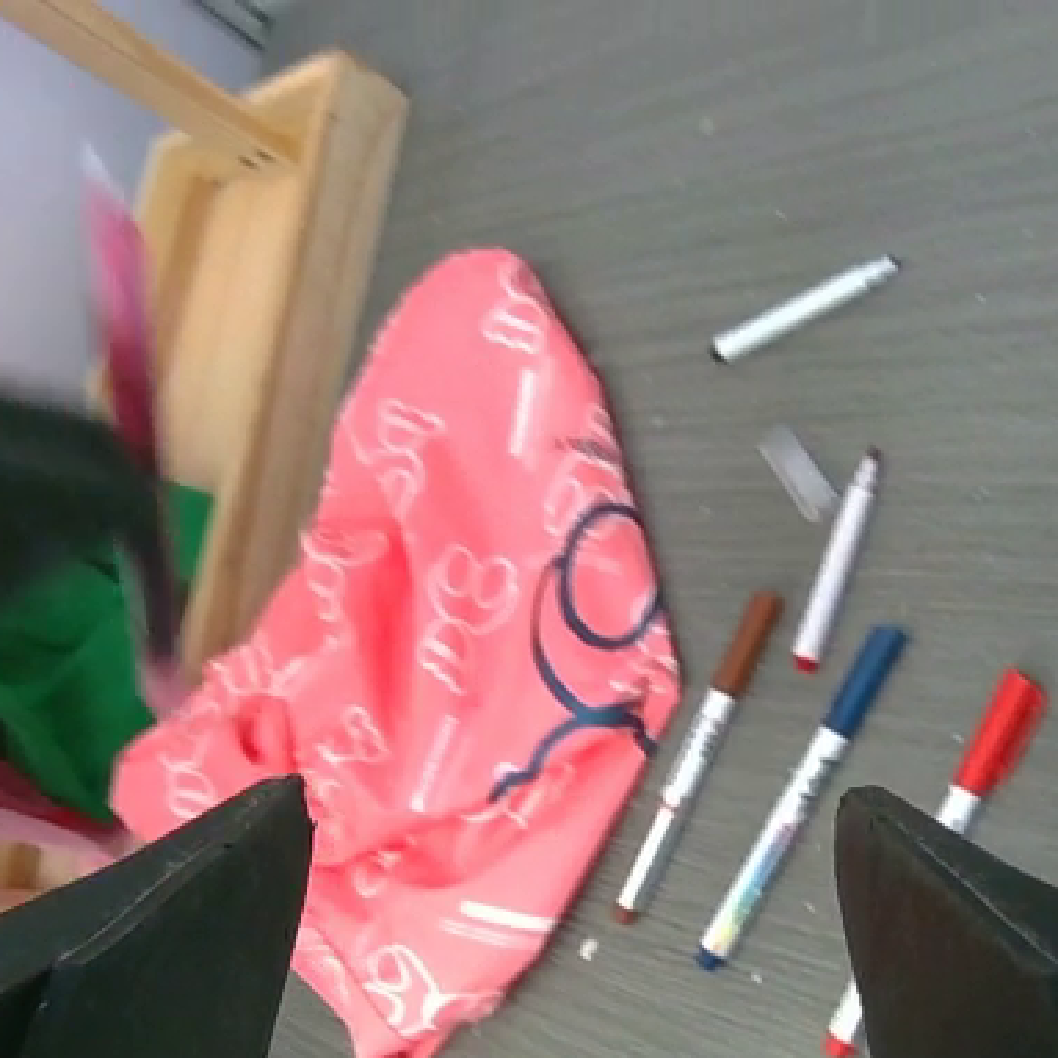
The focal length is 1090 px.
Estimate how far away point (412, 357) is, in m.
0.530
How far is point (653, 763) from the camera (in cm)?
44.2
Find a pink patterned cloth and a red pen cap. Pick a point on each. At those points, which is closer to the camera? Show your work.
Pink patterned cloth: at (462, 669), depth ~ 46.2 cm
Red pen cap: at (1020, 703), depth ~ 34.5 cm
Compare the depths: 34.5 < 46.2
Closer: red pen cap
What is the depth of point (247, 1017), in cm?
12.4
